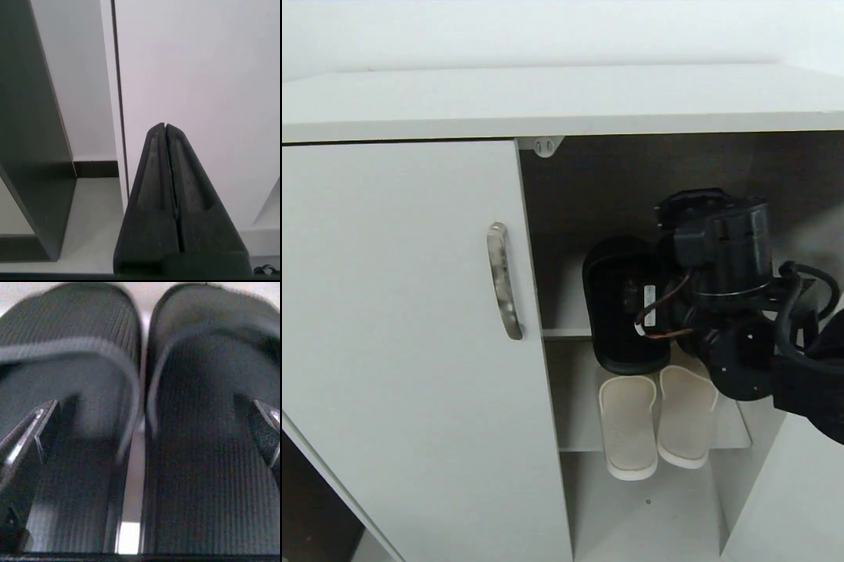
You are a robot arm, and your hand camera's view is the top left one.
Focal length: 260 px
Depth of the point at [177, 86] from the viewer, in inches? About 12.0in.
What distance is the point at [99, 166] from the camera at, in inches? About 32.8in.
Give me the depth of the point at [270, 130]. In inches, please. About 14.0in.
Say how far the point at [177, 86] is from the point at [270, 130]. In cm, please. About 15.3cm.
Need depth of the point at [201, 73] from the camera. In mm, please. About 294mm.
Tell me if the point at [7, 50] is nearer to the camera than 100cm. Yes.
